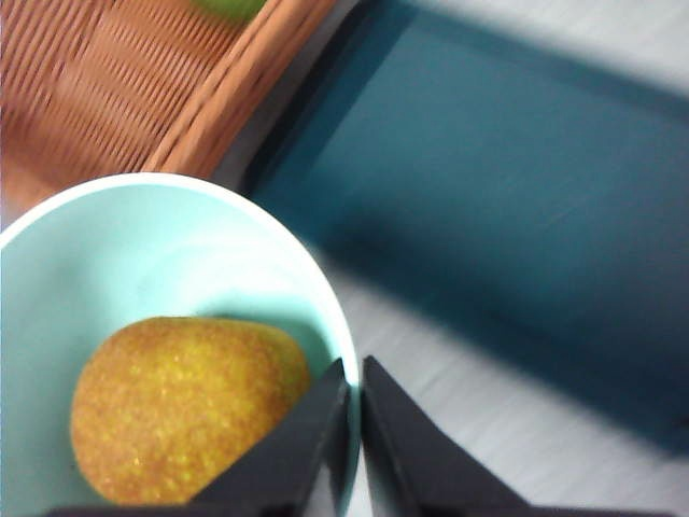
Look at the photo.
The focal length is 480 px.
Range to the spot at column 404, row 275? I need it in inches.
9.8 inches
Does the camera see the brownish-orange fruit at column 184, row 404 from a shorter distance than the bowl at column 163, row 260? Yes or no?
yes
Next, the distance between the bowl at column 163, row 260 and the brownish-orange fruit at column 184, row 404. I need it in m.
0.060 metres
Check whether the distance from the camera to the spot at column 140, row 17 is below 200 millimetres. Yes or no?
no
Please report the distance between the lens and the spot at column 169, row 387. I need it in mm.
129 millimetres
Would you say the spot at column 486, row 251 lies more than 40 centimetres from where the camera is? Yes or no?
no
